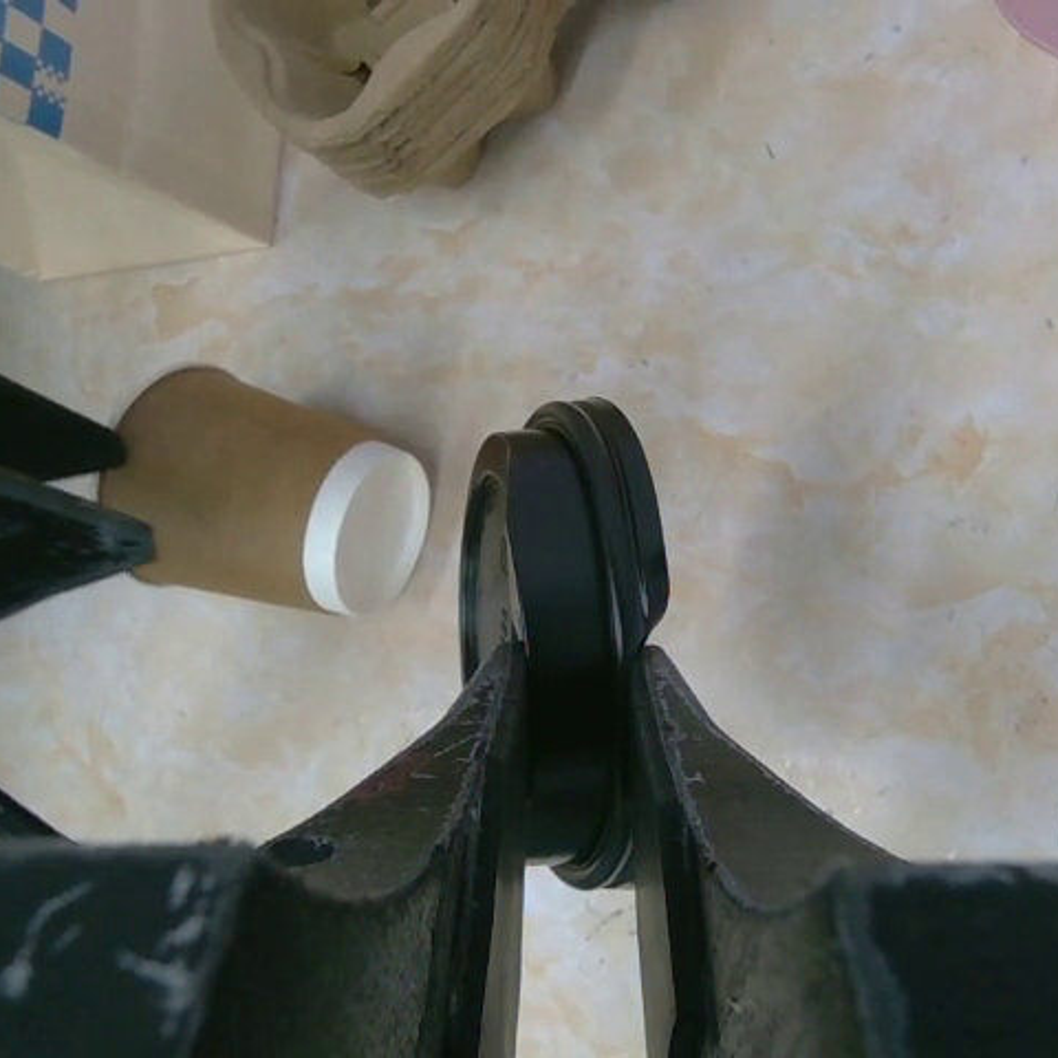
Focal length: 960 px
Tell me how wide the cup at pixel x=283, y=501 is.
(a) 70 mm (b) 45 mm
(a)
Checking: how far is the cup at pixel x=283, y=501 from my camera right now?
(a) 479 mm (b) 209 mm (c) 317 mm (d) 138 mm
(c)
